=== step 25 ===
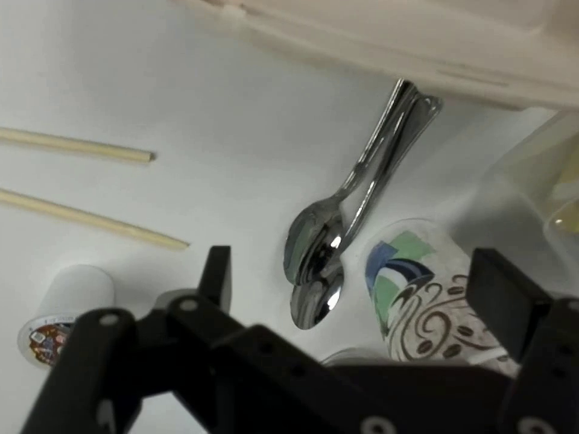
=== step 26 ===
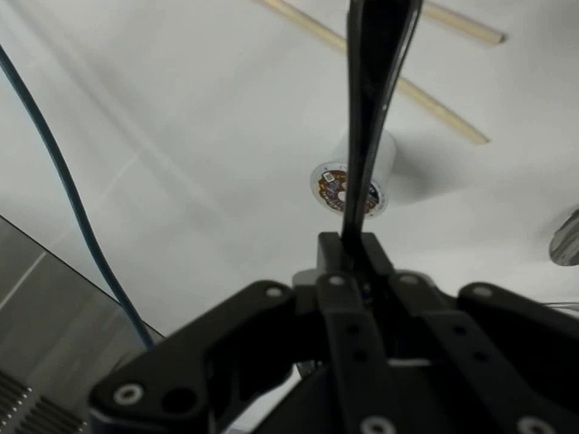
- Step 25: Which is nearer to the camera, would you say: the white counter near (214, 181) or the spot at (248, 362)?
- the spot at (248, 362)
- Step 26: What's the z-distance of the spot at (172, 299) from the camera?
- around 717 mm
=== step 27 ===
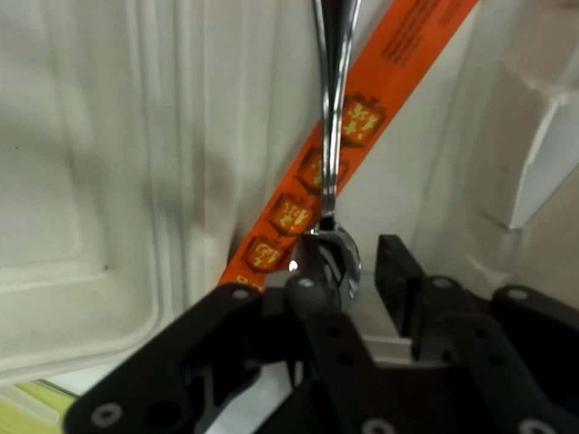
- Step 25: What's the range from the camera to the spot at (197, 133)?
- around 230 mm
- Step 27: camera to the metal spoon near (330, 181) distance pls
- around 181 mm
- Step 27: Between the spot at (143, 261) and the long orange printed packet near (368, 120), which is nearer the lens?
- the long orange printed packet near (368, 120)
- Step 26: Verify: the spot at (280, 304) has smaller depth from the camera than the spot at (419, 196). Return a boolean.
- true
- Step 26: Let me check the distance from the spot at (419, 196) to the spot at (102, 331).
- around 1656 mm
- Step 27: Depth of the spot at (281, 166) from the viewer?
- around 202 mm
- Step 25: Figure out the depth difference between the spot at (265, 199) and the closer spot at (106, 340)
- around 163 mm
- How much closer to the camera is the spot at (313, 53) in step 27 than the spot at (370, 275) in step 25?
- 103 mm
